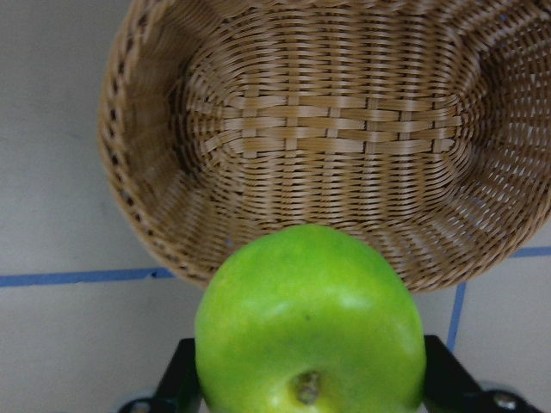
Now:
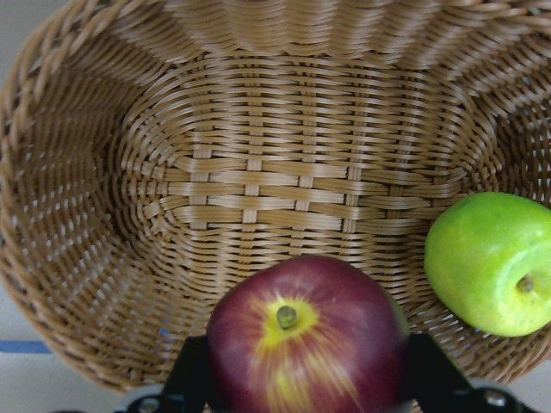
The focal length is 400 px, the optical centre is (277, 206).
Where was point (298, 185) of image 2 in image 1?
[328, 115]
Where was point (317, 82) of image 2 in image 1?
[340, 28]
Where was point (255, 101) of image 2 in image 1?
[292, 46]
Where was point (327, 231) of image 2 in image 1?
[353, 154]
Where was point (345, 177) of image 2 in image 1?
[365, 107]
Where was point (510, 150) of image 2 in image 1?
[492, 78]
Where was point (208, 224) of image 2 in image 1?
[258, 153]
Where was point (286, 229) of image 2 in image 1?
[320, 153]
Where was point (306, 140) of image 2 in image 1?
[334, 77]
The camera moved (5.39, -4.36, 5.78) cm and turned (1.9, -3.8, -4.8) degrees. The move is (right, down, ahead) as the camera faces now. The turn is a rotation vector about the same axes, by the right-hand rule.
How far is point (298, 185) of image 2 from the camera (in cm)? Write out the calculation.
Same point in image 1: (328, 115)
Lens distortion: small
With the camera's turn undone = (328, 115) rotated by (-1.9, 3.8, 4.8) degrees = (362, 134)
Disparity in x = 362 - 298 = 64 px
Pixels from centre = 362 - 277 = 85 px
Depth = (focal length * move right - pixels from centre * move ahead) / disparity = (400 * 5.39 - 85 * 5.78) / 64 = (2156 - 491.3) / 64 = 1664.7 / 64 = 26.0 cm
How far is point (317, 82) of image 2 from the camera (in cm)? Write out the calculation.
Same point in image 1: (340, 28)
Lens distortion: small
With the camera's turn undone = (340, 28) rotated by (-1.9, 3.8, 4.8) degrees = (381, 48)
Disparity in x = 381 - 317 = 64 px
Pixels from centre = 381 - 277 = 104 px
Depth = (focal length * move right - pixels from centre * move ahead) / disparity = (400 * 5.39 - 104 * 5.78) / 64 = (2156 - 601.12) / 64 = 1554.88 / 64 = 24.3 cm
